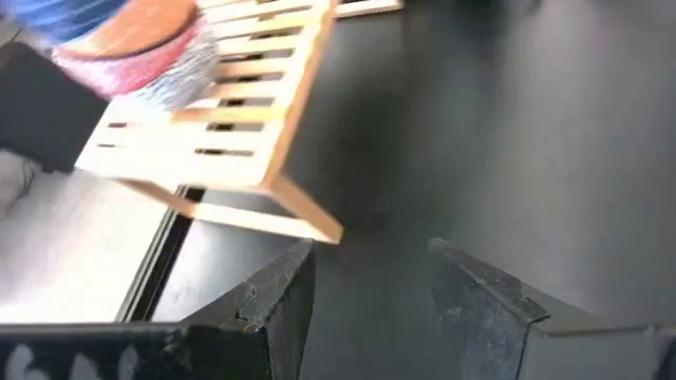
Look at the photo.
- Distance from the end of the fingers to the red bowl at pixel x=113, y=75, please.
- 10.2 inches
